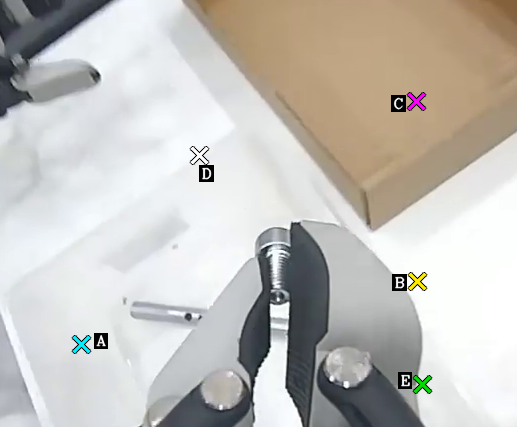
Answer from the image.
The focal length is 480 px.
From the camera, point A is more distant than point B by 53 mm.
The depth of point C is 388 mm.
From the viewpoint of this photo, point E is 304 mm away.
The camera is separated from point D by 424 mm.
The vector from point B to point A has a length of 264 mm.
